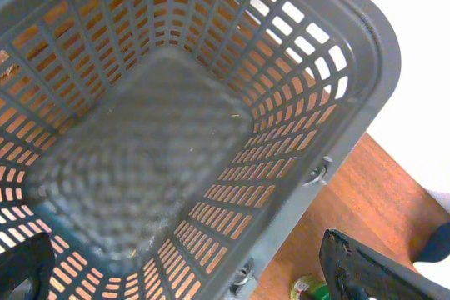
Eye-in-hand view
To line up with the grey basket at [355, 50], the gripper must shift right.
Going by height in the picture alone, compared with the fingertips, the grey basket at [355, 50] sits higher.
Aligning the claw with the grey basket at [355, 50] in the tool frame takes 16.1 cm right and 4.5 cm up.
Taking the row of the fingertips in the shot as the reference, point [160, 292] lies below it.
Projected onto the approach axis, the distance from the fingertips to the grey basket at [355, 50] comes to 20.6 cm.
